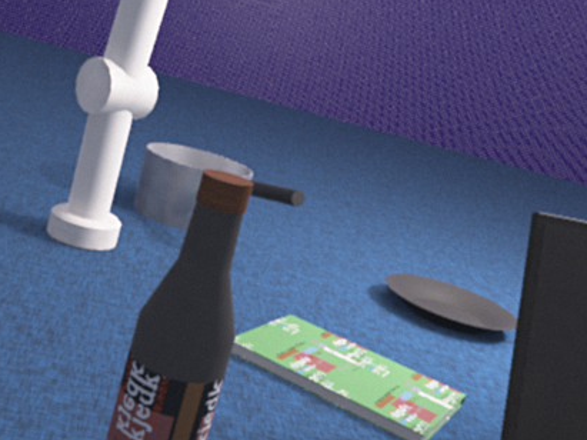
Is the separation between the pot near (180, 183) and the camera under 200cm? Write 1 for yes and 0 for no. 1
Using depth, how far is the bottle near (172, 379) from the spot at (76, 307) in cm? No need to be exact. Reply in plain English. I get 39cm.
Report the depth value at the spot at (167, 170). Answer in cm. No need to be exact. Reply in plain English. 122cm.
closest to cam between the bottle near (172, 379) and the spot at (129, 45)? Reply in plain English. That would be the bottle near (172, 379).
